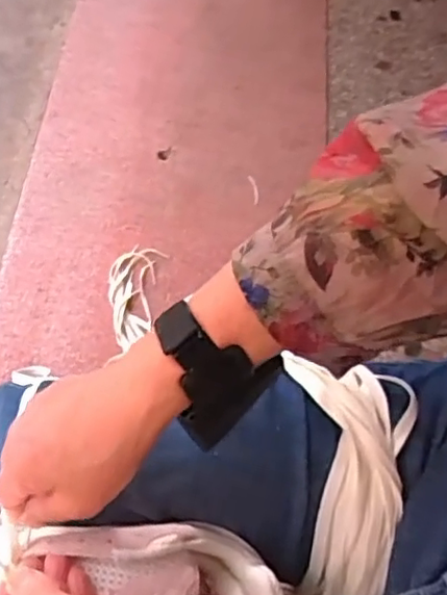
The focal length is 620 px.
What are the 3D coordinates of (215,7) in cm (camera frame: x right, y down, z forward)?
(-1.5, -57.7, 116.7)

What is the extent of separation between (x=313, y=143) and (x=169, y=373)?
87.4 cm

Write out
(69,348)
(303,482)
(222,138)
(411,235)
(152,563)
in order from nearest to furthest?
(411,235)
(152,563)
(303,482)
(69,348)
(222,138)

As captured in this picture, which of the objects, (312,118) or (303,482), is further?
(312,118)

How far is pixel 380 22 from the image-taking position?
1.26m

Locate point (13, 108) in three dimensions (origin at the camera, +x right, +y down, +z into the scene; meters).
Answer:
(-0.388, -0.347, 1.068)

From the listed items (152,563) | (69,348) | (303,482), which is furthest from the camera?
(69,348)

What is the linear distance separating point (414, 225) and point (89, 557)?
0.26 meters

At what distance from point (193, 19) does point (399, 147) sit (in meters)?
0.99

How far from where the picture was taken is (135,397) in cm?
32.2

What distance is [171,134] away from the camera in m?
1.06

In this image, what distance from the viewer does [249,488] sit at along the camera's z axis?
41.4 cm

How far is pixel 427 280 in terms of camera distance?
1.024ft

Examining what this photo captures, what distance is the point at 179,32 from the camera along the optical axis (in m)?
1.14

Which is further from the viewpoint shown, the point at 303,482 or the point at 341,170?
the point at 303,482

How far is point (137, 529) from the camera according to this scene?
38.8 centimetres

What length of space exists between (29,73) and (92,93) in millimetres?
149

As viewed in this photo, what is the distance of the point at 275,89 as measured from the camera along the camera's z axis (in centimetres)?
113.2

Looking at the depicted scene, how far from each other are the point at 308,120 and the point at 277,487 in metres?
0.85

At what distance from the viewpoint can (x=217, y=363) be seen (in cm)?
32.0

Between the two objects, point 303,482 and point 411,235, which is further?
point 303,482

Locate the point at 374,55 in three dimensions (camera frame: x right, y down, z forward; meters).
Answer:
(0.300, -0.484, 1.218)

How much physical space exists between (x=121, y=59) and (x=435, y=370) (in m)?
0.90
